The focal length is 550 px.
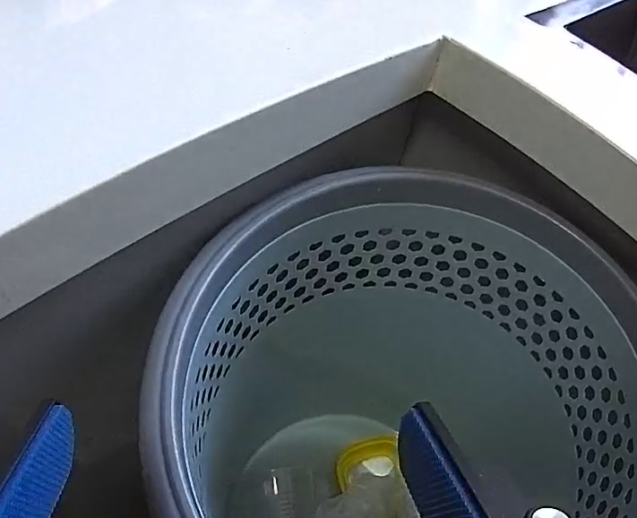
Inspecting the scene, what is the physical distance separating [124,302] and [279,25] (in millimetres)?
153

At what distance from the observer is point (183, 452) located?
19.3cm

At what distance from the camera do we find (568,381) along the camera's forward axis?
1.036ft

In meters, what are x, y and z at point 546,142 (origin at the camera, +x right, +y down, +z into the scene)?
(0.122, -0.061, 0.270)

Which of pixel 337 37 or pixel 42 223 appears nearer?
pixel 42 223

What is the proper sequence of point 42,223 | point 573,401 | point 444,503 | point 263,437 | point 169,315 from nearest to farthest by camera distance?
point 444,503
point 42,223
point 169,315
point 573,401
point 263,437

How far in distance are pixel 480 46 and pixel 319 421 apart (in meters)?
0.33

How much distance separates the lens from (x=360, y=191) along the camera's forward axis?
0.29 m

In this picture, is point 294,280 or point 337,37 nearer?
point 337,37

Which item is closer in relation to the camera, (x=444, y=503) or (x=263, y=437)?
(x=444, y=503)

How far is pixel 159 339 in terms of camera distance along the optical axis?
8.31 inches

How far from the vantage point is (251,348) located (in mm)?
320

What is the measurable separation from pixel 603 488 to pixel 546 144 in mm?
194

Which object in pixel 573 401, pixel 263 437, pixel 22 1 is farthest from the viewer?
pixel 263 437

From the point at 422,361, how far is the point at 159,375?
242mm

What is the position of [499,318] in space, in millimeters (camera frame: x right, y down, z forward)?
(120, 38, 347)

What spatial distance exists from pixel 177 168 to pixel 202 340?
8.2 cm

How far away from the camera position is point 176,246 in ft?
0.78

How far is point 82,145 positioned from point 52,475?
122 mm

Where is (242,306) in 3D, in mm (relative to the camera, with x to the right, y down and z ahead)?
(-39, 24, 280)

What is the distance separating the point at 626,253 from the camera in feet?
0.90

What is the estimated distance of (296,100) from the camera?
8.63 inches

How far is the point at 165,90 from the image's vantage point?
20.5 cm
